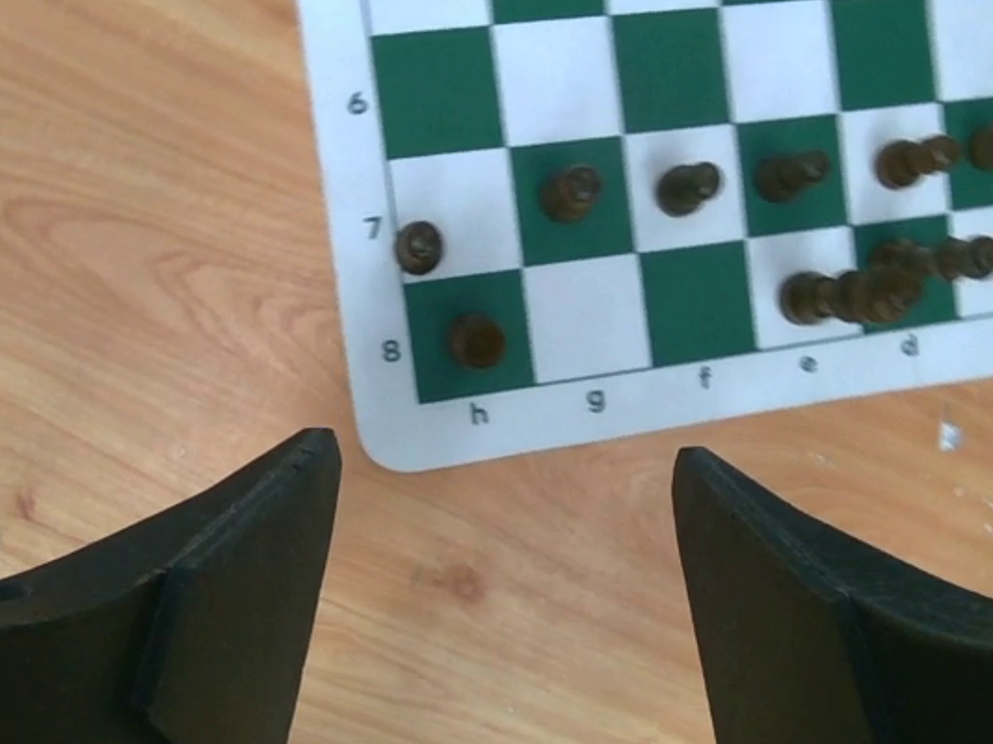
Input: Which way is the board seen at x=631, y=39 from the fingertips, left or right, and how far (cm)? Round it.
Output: 4 centimetres right
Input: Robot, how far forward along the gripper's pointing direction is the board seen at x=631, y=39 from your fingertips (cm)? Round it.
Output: 16 centimetres
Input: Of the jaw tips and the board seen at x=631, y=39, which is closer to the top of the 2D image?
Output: the board seen at x=631, y=39
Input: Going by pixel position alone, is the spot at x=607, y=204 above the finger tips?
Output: yes
